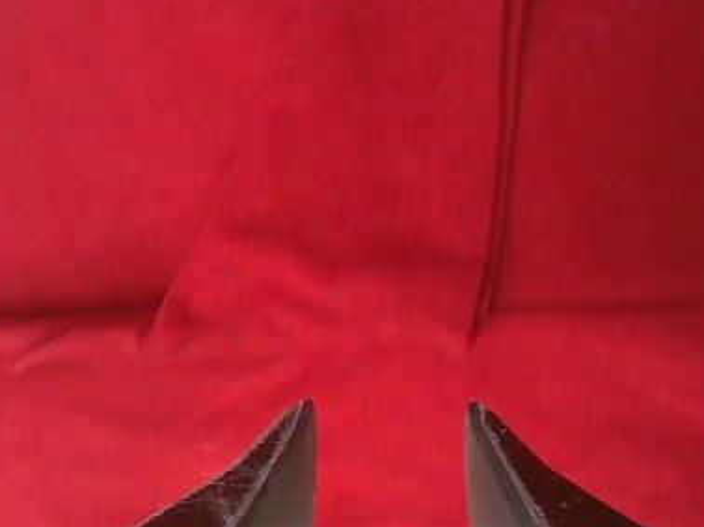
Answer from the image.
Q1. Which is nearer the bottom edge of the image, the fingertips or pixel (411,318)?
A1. the fingertips

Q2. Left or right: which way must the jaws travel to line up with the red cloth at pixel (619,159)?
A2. right

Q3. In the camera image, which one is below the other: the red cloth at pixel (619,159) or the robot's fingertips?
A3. the robot's fingertips

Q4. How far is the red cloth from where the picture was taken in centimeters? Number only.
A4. 15.8

